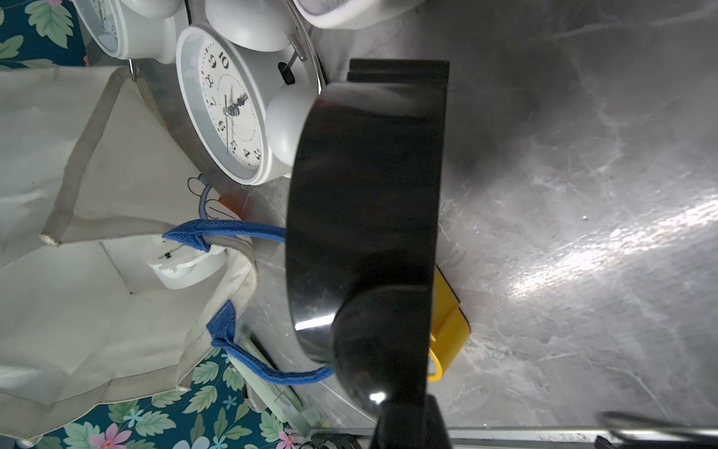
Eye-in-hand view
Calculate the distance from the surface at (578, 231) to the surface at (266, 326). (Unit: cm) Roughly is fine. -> 52
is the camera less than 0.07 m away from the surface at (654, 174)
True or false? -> False.
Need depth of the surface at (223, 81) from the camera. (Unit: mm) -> 237
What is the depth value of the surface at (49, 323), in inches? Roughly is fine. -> 17
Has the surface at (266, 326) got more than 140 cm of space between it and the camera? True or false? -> False.
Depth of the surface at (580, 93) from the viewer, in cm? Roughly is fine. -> 13
